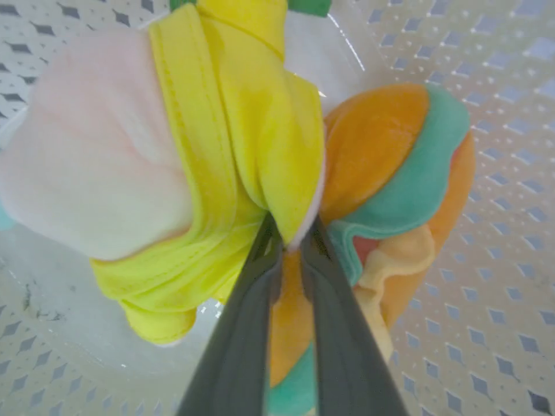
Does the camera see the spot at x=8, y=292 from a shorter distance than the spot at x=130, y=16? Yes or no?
No.
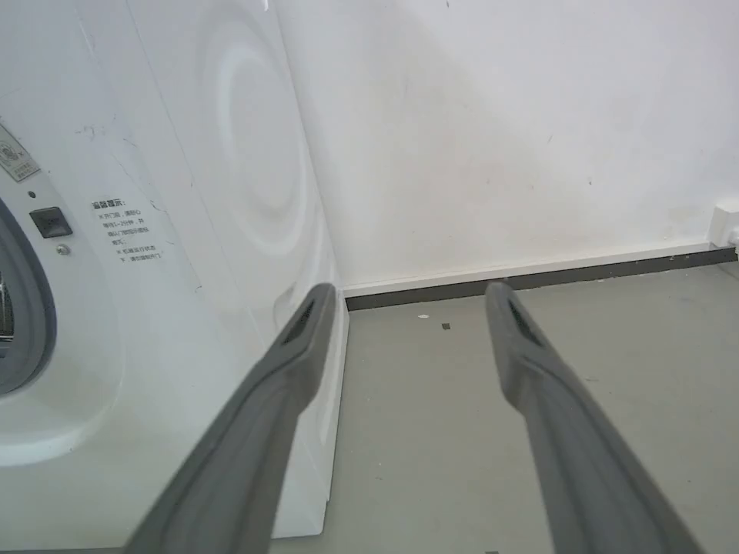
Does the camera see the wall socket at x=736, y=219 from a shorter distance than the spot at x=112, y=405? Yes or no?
No.
